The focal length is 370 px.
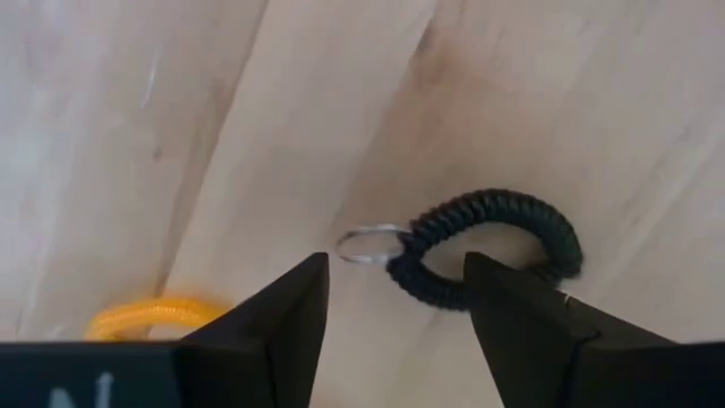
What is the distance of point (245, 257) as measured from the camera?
13.9 cm

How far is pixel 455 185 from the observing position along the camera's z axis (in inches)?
5.02

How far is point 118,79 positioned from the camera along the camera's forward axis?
0.124m

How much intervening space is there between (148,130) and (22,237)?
0.072 meters

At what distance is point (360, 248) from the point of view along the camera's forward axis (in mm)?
136

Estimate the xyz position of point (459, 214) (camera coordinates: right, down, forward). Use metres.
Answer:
(0.031, 0.002, 0.122)

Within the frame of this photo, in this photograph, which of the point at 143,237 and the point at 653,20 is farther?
the point at 143,237

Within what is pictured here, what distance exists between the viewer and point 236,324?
0.063 m

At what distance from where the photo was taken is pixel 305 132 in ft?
0.412

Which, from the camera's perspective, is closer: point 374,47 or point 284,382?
point 284,382

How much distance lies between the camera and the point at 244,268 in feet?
0.461

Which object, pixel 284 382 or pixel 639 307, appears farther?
pixel 639 307

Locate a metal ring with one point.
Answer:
(363, 245)

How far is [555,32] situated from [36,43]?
0.560ft

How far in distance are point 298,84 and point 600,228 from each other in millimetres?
116

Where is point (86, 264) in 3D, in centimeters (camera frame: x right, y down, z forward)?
(-11.1, 2.3, 14.4)

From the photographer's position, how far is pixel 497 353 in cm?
8.5

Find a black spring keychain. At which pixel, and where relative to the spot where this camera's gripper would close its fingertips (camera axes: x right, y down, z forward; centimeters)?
(487, 240), offset (3.3, -0.7, 1.9)

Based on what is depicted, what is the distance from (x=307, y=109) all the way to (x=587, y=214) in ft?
0.340
